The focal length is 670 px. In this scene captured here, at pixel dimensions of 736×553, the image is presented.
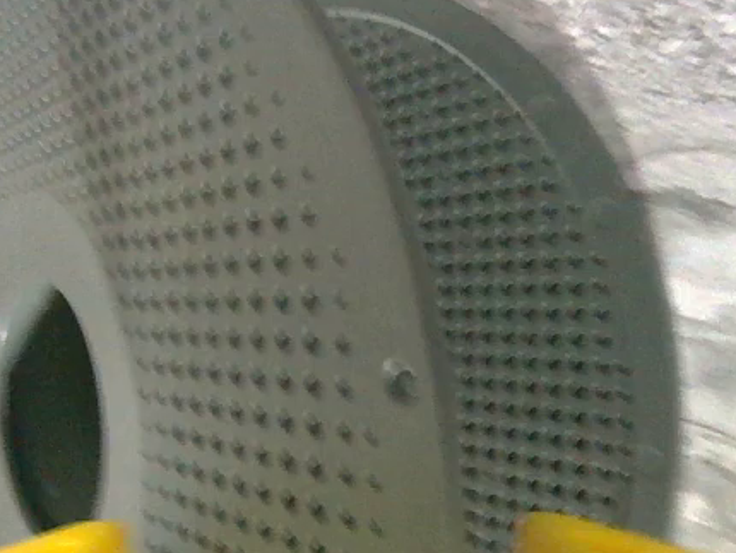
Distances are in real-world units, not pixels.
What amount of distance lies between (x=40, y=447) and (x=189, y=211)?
0.078 m

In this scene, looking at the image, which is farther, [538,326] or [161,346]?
[538,326]

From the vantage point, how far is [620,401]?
4.43 inches

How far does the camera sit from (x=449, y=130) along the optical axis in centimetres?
13.4

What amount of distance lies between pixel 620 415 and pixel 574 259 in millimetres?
27

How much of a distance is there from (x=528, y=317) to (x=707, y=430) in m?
0.033

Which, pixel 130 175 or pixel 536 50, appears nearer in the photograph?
pixel 130 175

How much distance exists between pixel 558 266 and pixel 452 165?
0.096ft

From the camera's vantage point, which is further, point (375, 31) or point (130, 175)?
point (375, 31)

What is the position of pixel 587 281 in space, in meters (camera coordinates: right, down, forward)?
(0.037, 0.001, 0.116)

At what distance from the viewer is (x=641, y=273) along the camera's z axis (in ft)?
0.375

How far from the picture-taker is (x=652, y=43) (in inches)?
4.50

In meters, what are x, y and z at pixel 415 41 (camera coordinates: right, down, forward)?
(0.010, -0.049, 0.142)

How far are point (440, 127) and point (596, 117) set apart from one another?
0.029 m

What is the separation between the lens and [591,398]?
115mm

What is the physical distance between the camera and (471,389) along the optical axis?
0.130 m

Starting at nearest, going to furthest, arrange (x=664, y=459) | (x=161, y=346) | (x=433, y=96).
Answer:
(x=161, y=346)
(x=664, y=459)
(x=433, y=96)

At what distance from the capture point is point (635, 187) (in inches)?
4.58

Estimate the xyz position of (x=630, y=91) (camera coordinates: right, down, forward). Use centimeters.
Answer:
(4.4, -3.1, 11.7)

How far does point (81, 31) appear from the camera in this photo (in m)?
0.112

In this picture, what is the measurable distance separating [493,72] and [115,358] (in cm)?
8.7

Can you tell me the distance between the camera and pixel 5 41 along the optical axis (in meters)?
0.132

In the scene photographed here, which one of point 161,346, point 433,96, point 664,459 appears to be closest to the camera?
point 161,346
